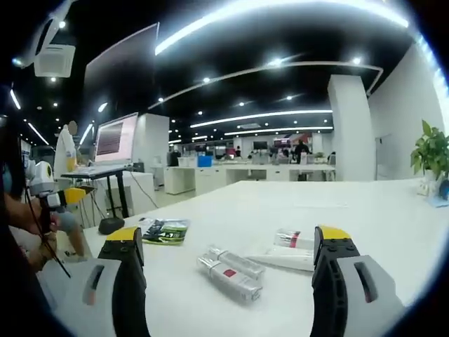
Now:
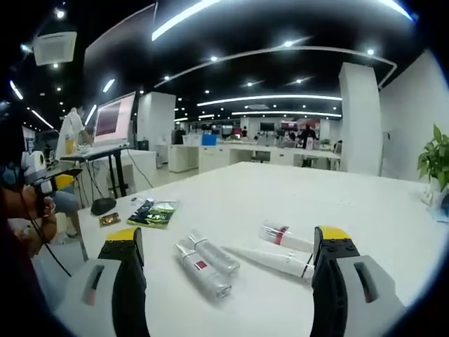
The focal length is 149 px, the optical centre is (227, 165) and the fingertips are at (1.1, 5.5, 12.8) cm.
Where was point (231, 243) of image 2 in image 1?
[249, 252]
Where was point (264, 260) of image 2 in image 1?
[284, 263]
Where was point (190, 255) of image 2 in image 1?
[215, 266]
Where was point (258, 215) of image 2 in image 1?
[267, 226]
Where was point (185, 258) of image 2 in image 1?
[211, 269]
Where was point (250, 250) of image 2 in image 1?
[268, 256]
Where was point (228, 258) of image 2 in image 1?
[253, 264]
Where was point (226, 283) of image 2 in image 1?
[258, 286]
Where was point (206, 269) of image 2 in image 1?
[236, 276]
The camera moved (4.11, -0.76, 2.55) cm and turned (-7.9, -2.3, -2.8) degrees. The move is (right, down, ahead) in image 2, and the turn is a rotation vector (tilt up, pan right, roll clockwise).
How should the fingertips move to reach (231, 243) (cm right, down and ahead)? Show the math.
Same point in image 1: (249, 252)
Lens distortion: too large to triangulate
Estimated depth ~ 26.4 cm
Right of the camera ~ 0.8 cm
Down from the camera ~ 15.4 cm
Offset = (right, down, depth) - fingertips = (0.8, 15.4, 26.4) - (1.1, 5.5, 12.8) = (-0.3, 9.9, 13.6) cm
If I closed now, would that point be between the fingertips? no
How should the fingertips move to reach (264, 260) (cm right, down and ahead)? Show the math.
Same point in image 1: (284, 263)
Lens distortion: too large to triangulate
Estimated depth ~ 19.8 cm
Right of the camera ~ 5.9 cm
Down from the camera ~ 15.4 cm
Offset = (right, down, depth) - fingertips = (5.9, 15.4, 19.8) - (1.1, 5.5, 12.8) = (4.8, 9.9, 7.0) cm
If I closed now, would that point be between the fingertips? no
